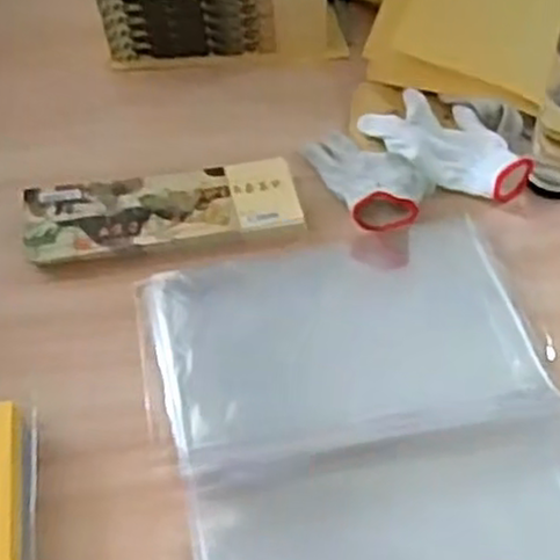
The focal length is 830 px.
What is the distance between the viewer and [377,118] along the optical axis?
913mm

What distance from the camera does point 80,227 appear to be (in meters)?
0.829

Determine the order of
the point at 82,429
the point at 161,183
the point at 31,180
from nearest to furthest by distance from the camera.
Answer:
the point at 82,429 < the point at 161,183 < the point at 31,180

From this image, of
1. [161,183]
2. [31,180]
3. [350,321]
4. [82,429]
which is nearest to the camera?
[82,429]

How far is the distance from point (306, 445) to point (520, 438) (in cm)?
17.7

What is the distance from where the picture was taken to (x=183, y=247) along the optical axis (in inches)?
32.48

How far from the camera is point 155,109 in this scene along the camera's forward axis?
1021mm

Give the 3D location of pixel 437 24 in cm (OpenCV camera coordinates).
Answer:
(18.2, -28.8, 97.2)

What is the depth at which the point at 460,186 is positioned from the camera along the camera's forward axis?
87.8 centimetres

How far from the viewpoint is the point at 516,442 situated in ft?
2.169

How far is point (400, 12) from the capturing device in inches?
39.08

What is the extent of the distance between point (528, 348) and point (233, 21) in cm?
53.7

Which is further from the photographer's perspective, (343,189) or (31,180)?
(31,180)

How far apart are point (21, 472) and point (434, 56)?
633 millimetres

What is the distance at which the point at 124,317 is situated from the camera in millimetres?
773

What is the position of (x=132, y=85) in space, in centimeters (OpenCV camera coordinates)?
(-16.9, -22.5, 104.1)

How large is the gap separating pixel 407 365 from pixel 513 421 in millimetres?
111

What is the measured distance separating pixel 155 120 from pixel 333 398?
1.474 feet

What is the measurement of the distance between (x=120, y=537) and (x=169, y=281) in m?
0.265

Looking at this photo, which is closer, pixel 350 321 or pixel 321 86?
pixel 350 321

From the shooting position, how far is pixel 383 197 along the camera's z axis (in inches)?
31.50

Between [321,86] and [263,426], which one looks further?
[321,86]

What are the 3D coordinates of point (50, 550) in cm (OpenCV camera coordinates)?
(-16.5, 19.7, 60.9)
